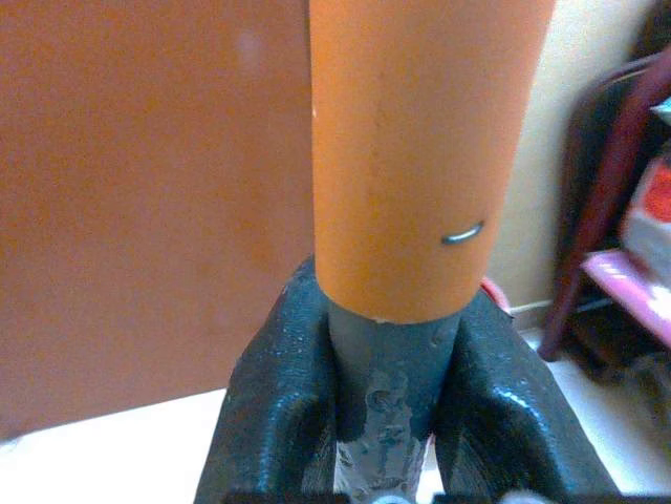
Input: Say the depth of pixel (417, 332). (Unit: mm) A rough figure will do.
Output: Approximately 60mm
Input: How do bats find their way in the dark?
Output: Many bats use echolocation, making high-pitched calls and listening for the echoes.
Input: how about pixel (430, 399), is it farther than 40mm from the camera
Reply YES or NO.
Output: YES
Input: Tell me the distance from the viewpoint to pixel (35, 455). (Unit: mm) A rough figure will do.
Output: Approximately 870mm
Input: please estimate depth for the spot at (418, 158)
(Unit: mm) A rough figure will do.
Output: Approximately 54mm
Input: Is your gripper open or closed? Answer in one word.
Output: Closed
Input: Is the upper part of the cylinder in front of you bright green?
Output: No, the upper part of the cylinder is orange.
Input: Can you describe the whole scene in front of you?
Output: A long cylindrical object, orange above and grey below, stands upright between two dark gripper fingers. Behind it are a large reddish-brown panel, a pale floor and a cream wall. On the right, a blurry stand or rack with a pink surface holds a red and white item.
